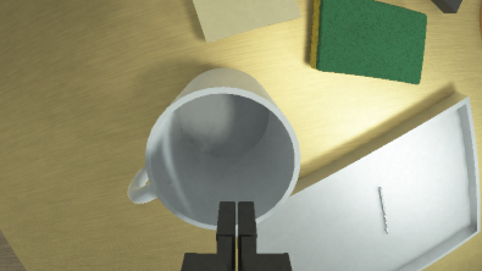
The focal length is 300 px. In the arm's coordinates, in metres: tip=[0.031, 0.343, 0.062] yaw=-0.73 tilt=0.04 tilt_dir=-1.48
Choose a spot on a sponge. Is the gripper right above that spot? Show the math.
Sponge: at (367, 38)
Where the gripper would land: (232, 146)
Error right in the picture ≈ 0.103 m
Error up in the picture ≈ 0.096 m
Picture right, in the arm's axes = (cos(yaw), sin(yaw)) = (cos(-0.73), sin(-0.73)) = (0.745, -0.667)
Picture up, in the arm's axes = (-sin(yaw), cos(yaw)) = (0.667, 0.745)
Move = error right × picture right + error up × picture up = 0.103 × (0.745, -0.667) + 0.096 × (0.667, 0.745) = (0.141, 0.003) m
Goal = tip + move = (0.031, 0.343) + (0.141, 0.003) = (0.172, 0.346) m
Distance to move = √(0.141² + 0.003²) = 0.141 m
Lined up (within 0.02 m)? 0.141 ≥ 0.02, so no
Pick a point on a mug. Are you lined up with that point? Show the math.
Mug: at (219, 150)
Where the gripper would land: (232, 146)
Error right in the picture ≈ -0.012 m
Error up in the picture ≈ -0.004 m
Picture right, in the arm's axes = (cos(yaw), sin(yaw)) = (cos(-0.73), sin(-0.73)) = (0.745, -0.667)
Picture up, in the arm's axes = (-sin(yaw), cos(yaw)) = (0.667, 0.745)
Move = error right × picture right + error up × picture up = -0.012 × (0.745, -0.667) + (-0.004) × (0.667, 0.745) = (-0.012, 0.005) m
Goal = tip + move = (0.031, 0.343) + (-0.012, 0.005) = (0.019, 0.348) m
Distance to move = √((-0.012)² + 0.005²) = 0.013 m
Lined up (within 0.02 m)? 0.013 < 0.02, so yes
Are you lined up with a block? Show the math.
Block: at (245, 5)
Where the gripper would land: (232, 146)
Error right in the picture ≈ 0.009 m
Error up in the picture ≈ 0.113 m
Picture right, in the arm's axes = (cos(yaw), sin(yaw)) = (cos(-0.73), sin(-0.73)) = (0.745, -0.667)
Picture up, in the arm's axes = (-sin(yaw), cos(yaw)) = (0.667, 0.745)
Move = error right × picture right + error up × picture up = 0.009 × (0.745, -0.667) + 0.113 × (0.667, 0.745) = (0.082, 0.078) m
Goal = tip + move = (0.031, 0.343) + (0.082, 0.078) = (0.113, 0.421) m
Distance to move = √(0.082² + 0.078²) = 0.113 m
Lined up (within 0.02 m)? 0.113 ≥ 0.02, so no
